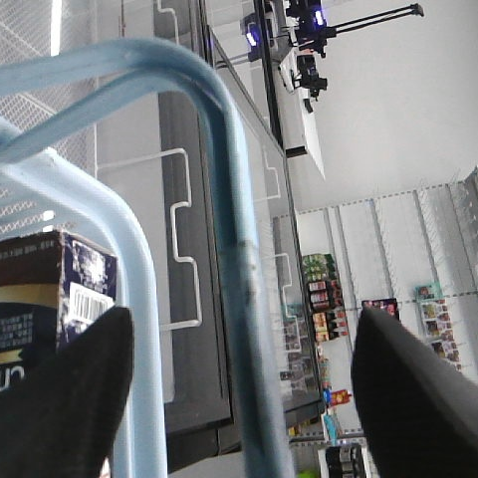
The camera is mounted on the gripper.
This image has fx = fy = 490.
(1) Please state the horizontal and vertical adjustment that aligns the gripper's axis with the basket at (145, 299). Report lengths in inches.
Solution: left by 2.2, then down by 2.9
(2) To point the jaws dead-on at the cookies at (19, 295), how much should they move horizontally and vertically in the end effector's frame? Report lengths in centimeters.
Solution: left by 9.7, then down by 3.7
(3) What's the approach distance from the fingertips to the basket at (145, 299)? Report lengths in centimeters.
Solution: 14.2
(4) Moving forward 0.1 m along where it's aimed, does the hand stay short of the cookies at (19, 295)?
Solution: nope
